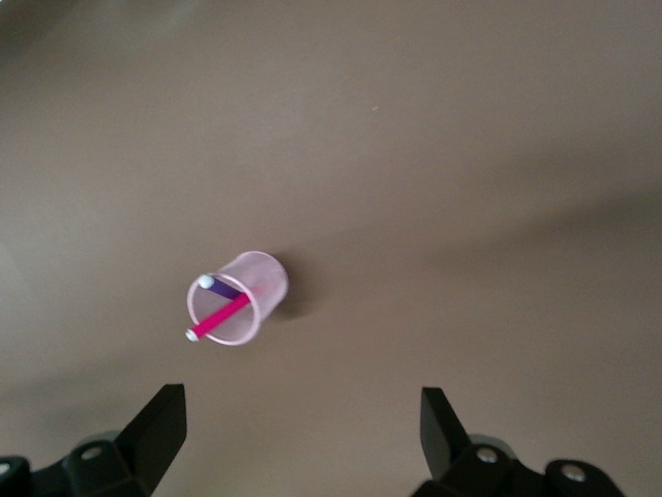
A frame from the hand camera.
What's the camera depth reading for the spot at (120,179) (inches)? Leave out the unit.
21.8
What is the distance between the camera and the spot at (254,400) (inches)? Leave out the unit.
24.1
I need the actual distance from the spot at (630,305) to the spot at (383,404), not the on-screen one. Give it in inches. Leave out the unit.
12.5
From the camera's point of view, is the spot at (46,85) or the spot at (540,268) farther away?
spot at (46,85)
